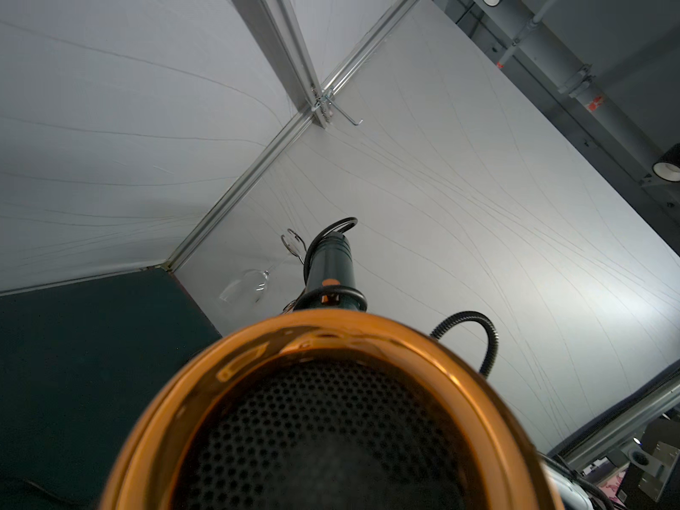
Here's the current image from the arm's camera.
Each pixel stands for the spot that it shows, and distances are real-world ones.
range the point at (434, 300) to the point at (121, 281) = 73.2cm
depth to the point at (266, 188) = 76.8cm
the point at (5, 235) camera depth = 35.9cm
